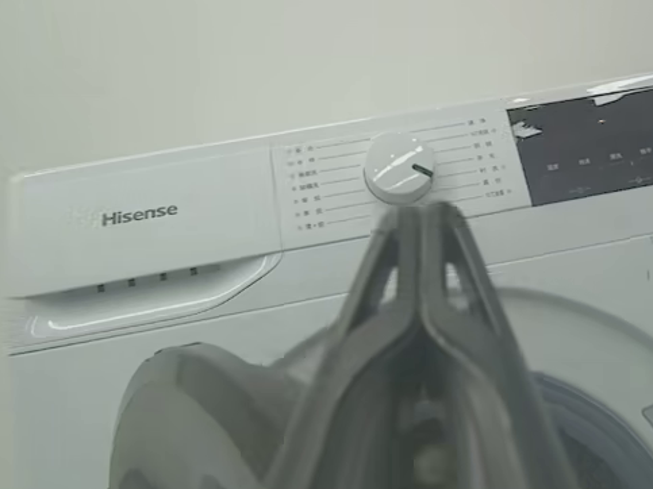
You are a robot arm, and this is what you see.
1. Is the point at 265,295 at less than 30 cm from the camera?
No.
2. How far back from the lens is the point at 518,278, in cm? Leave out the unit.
49.4
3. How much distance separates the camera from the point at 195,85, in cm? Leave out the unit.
113.9
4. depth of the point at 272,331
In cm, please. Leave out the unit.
51.2
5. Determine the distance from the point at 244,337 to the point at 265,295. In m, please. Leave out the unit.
0.033
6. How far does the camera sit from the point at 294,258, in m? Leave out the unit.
0.517
